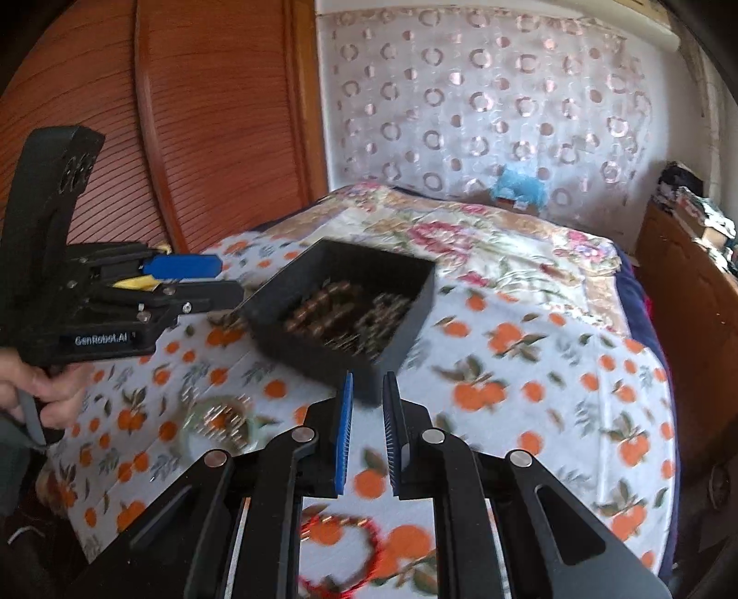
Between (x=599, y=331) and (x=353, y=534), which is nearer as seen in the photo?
(x=353, y=534)

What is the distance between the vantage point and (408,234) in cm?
105.4

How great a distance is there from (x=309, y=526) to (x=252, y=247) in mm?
394

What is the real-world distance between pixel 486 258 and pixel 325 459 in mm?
948

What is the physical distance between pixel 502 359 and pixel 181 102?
1.077 meters

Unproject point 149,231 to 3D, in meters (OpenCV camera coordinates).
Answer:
(-0.709, -0.260, 0.697)

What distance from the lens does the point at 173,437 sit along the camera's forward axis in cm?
18.3

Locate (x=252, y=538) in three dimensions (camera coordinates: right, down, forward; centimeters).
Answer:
(-2.2, 4.4, 3.8)

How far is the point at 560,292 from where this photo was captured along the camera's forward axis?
73.1 cm

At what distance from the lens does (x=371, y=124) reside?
179.6cm

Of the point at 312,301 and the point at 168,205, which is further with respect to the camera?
the point at 168,205

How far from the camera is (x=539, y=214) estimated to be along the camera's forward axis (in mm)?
1496

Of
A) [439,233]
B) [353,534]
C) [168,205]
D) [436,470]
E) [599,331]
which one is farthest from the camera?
[439,233]

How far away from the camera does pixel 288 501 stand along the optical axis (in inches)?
1.98

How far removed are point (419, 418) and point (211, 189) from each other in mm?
1060

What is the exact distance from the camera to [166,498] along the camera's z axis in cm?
4.4

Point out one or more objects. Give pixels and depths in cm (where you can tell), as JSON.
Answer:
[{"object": "red bracelet", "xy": [341, 553]}, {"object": "black box", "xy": [318, 355], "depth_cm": 19.4}, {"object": "pale bead bracelet", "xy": [221, 419]}, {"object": "wooden wardrobe", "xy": [207, 115], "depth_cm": 69.3}]

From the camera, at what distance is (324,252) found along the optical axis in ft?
0.973
